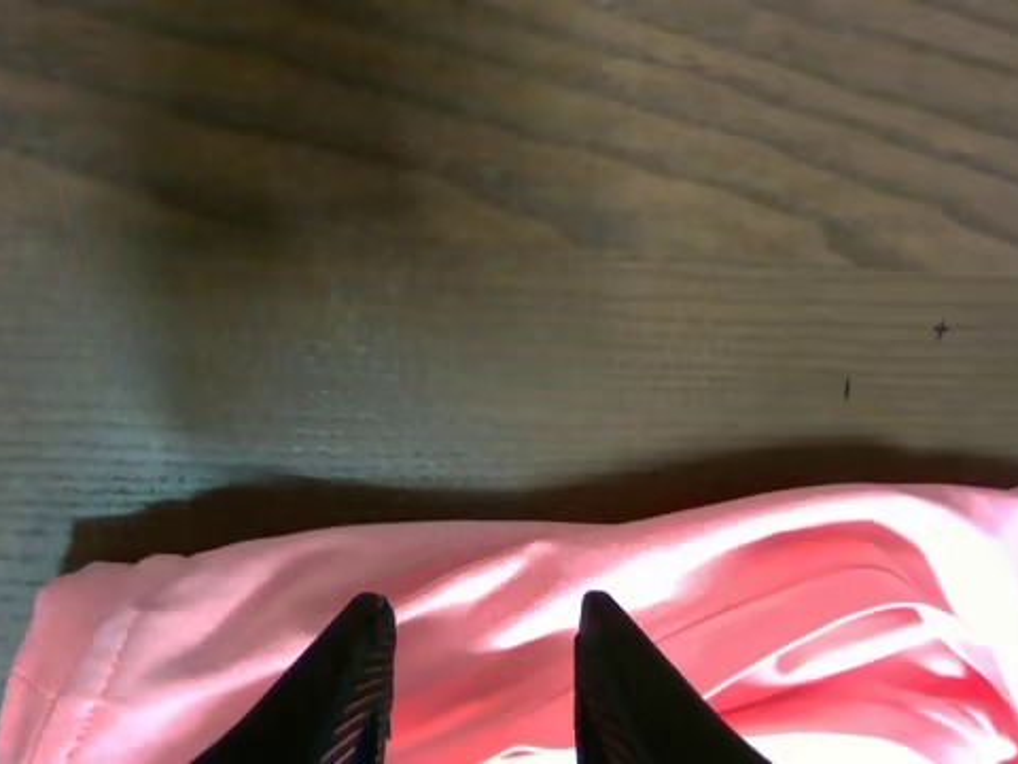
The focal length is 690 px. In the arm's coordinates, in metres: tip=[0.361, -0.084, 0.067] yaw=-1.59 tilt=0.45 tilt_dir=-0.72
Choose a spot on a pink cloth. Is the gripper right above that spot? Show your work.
Pink cloth: at (898, 624)
Spot straight below the gripper: (372, 485)
Gap right in the picture ≈ 0.142 m
Gap up in the picture ≈ -0.043 m
Picture right, in the arm's axes = (cos(yaw), sin(yaw)) = (cos(-1.59), sin(-1.59)) = (-0.019, -1.000)
Picture up, in the arm's axes = (-sin(yaw), cos(yaw)) = (1.000, -0.019)
Move = gap right * picture right + gap up * picture up = 0.142 * (-0.019, -1.000) + (-0.043) * (1.000, -0.019) = (-0.046, -0.141) m
New position = tip + move = (0.361, -0.084) + (-0.046, -0.141) = (0.315, -0.225) m
Distance to move = sqrt((-0.046)^2 + (-0.141)^2) = 0.148 m
Lined up (within 0.02 m)? 0.148 >= 0.02, so no
